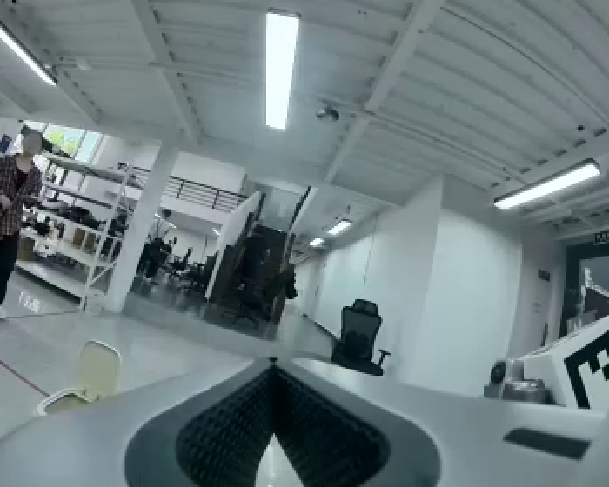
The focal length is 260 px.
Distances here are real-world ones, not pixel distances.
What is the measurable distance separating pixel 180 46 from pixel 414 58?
204.5 cm

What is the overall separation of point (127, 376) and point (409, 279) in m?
3.13

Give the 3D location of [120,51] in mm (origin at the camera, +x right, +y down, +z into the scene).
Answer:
(-1875, -2049, 1950)

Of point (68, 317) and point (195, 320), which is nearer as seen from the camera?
point (68, 317)

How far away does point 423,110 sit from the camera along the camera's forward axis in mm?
2165

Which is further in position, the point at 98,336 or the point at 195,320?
the point at 195,320

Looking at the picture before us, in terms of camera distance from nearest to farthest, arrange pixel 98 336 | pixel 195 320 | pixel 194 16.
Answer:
1. pixel 194 16
2. pixel 98 336
3. pixel 195 320

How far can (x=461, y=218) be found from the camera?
2960 millimetres

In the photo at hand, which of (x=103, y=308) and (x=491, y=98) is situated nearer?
(x=491, y=98)

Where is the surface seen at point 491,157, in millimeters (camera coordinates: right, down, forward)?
(2022, -892, 2476)

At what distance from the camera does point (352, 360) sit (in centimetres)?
278.4

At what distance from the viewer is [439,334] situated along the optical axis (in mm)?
2681

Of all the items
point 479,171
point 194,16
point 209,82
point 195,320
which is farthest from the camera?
point 195,320

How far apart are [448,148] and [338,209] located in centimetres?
257.0

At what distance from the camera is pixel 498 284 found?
291.5 cm

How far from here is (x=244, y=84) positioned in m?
2.37

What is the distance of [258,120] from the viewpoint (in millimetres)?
2976

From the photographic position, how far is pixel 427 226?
3125 millimetres

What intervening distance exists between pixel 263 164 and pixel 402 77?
224.6 centimetres

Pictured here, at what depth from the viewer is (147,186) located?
3.29 meters

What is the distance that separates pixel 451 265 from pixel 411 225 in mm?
877

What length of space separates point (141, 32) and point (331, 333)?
5.63 meters

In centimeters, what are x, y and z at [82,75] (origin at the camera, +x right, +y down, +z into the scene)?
(-285.3, -223.5, 232.6)
